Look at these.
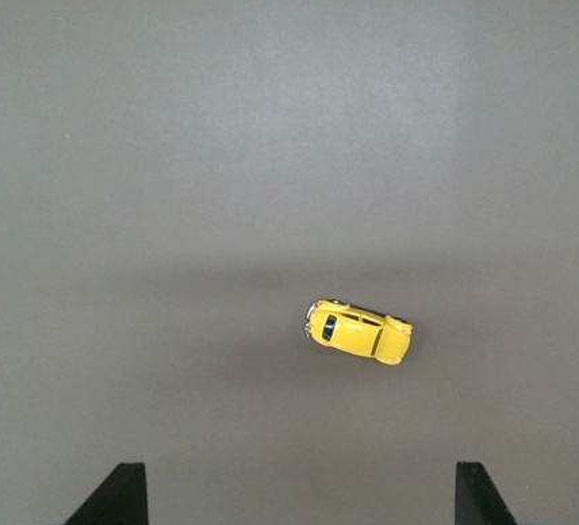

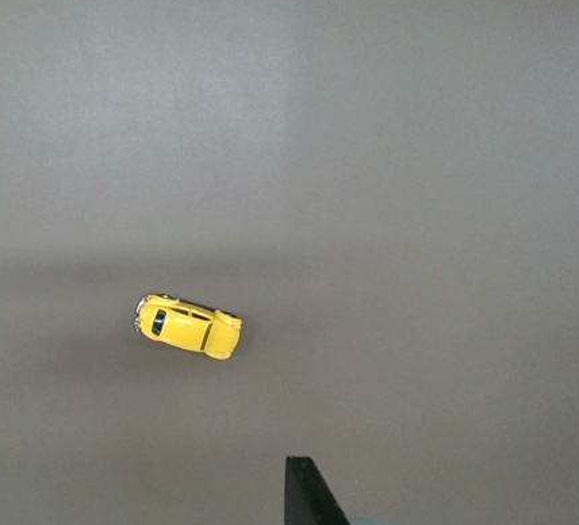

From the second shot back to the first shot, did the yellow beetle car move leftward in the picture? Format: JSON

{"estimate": "no"}

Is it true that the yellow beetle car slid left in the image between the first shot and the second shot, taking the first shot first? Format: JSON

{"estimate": "yes"}

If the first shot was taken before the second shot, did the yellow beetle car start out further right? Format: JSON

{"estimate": "yes"}

